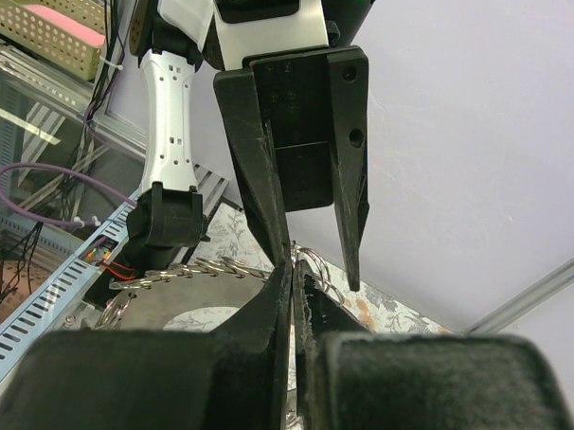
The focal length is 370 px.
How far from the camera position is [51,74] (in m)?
0.77

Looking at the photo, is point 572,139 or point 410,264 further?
point 410,264

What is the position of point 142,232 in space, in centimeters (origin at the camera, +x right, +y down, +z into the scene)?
(-17.8, 2.2, 45.9)

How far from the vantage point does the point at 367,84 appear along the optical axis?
7.44 inches

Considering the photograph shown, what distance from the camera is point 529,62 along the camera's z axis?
59.6 cm

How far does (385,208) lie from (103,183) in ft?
1.81

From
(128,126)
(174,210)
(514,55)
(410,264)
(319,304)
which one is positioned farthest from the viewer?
(410,264)

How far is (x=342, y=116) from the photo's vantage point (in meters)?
0.19

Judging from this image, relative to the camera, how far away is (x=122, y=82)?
72.5 centimetres

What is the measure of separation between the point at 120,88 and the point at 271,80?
64.9cm

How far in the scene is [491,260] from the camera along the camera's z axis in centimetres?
80.9

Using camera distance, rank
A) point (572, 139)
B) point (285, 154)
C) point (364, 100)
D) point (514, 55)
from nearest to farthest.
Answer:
point (364, 100) → point (285, 154) → point (514, 55) → point (572, 139)

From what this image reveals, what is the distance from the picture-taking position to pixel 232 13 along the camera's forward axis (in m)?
0.18

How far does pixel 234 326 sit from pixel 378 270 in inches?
32.70

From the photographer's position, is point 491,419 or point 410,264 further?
point 410,264

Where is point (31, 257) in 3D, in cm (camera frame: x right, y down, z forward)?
(-37.8, 6.3, 55.2)

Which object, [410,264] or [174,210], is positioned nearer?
[174,210]

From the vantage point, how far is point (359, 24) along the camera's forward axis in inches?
10.13

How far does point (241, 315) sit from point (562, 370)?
0.87 meters

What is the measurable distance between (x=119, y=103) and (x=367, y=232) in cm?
58.3

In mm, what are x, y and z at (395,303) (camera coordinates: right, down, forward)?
(241, 197, 813)

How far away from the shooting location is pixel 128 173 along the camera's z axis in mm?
719

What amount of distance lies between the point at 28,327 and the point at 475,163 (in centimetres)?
74.4
